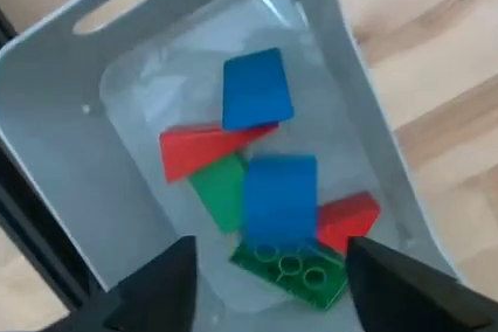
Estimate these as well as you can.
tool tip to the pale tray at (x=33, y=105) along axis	0.07 m.
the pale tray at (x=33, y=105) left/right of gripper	Left.
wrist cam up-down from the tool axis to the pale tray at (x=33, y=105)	Up by 0.03 m.
